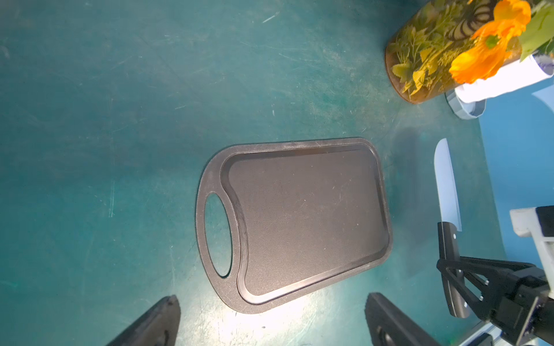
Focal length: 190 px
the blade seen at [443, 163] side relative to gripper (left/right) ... Right
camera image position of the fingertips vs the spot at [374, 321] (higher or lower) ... Higher
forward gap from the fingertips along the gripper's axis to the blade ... 22.7 centimeters
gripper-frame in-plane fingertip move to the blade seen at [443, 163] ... Right 27.1 centimeters and down 2.6 centimeters
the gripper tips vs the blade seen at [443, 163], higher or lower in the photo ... Lower
